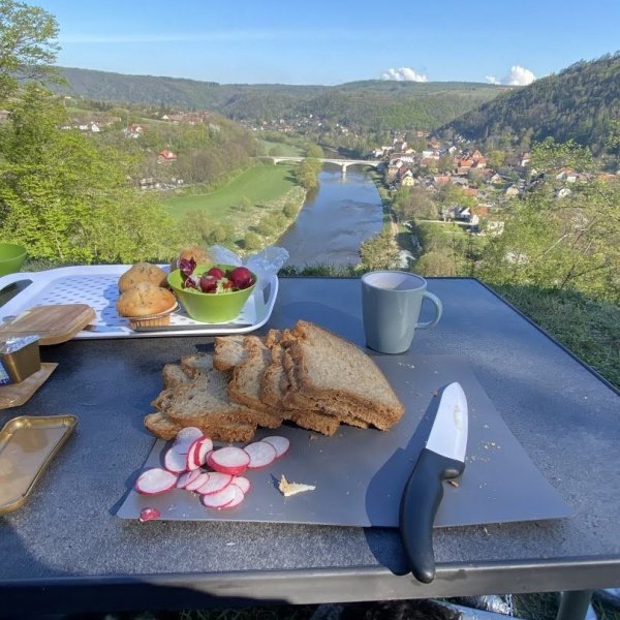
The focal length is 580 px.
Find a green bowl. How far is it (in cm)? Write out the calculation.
Pixel: (210, 300)
Endpoints: (171, 287), (243, 305)
Apparent size = √((243 - 171)² + (305 - 287)²) = 74 px
Actual size ≈ 9.5 cm
Distance from the camera = focal length · actual size / apparent size = 580 · 9.5 / 74 = 74.5 cm
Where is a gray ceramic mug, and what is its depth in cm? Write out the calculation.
Pixel: (394, 309)
Endpoints: (386, 352), (400, 271)
Apparent size = √((400 - 386)² + (352 - 271)²) = 82 px
Actual size ≈ 9.7 cm
Distance from the camera = focal length · actual size / apparent size = 580 · 9.7 / 82 = 68.6 cm
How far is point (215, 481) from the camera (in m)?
0.481
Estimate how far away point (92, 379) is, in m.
0.633
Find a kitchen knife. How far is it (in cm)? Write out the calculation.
Pixel: (431, 478)
Endpoints: (414, 576), (458, 383)
Apparent size = √((458 - 414)² + (576 - 383)²) = 198 px
Actual size ≈ 16.3 cm
Distance from the camera = focal length · actual size / apparent size = 580 · 16.3 / 198 = 47.7 cm
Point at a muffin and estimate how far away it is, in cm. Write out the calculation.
Pixel: (145, 301)
Endpoints: (117, 304), (176, 298)
Apparent size = √((176 - 117)² + (304 - 298)²) = 59 px
Actual size ≈ 7.5 cm
Distance from the camera = focal length · actual size / apparent size = 580 · 7.5 / 59 = 73.7 cm
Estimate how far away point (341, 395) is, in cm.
54.1
